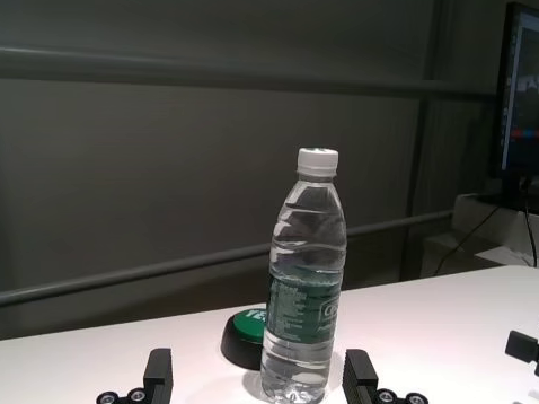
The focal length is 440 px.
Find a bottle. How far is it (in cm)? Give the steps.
Location: (306, 280)
Endpoints: (269, 272), (342, 282)
Apparent size = sqrt((342 - 269)^2 + (282 - 272)^2) = 74 px
Physical size: about 6.1 cm
Distance from the camera = focal length * physical size / apparent size = 440 * 6.1 / 74 = 36.3 cm
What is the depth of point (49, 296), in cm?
69.3
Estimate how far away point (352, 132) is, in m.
1.209
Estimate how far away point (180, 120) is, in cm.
93.5
